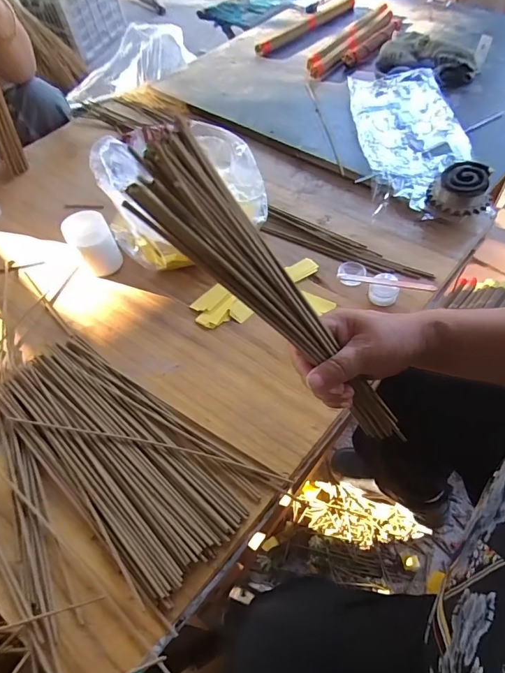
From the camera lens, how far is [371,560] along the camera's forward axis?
0.685 metres

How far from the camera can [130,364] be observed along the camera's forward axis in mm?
493

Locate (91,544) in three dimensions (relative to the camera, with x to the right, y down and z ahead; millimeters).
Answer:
(-152, 200, 366)

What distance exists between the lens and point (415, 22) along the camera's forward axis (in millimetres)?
961

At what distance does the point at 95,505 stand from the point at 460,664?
1.104 ft

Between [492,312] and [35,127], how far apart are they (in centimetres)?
93.0

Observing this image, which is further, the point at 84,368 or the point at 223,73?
the point at 223,73

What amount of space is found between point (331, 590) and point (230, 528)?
12.5 cm

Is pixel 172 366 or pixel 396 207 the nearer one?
pixel 172 366

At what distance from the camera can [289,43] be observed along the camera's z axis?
944 mm

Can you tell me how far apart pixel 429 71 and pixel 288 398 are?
0.703 meters

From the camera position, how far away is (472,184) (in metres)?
0.564

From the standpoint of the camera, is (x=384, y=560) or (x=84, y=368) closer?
(x=84, y=368)

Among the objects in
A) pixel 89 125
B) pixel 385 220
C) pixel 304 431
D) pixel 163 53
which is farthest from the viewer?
pixel 163 53

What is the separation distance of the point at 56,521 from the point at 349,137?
2.319 feet

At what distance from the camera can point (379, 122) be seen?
702mm

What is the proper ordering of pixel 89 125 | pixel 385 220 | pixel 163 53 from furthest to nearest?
pixel 163 53 → pixel 89 125 → pixel 385 220

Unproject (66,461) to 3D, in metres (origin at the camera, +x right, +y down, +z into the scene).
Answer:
(-0.192, 0.133, 0.416)

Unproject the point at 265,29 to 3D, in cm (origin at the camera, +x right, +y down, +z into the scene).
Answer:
(3.5, -66.2, 99.4)

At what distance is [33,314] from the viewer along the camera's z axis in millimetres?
558

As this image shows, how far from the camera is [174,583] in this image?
33.0cm

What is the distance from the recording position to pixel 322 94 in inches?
32.31

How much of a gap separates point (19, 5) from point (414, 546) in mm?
2361
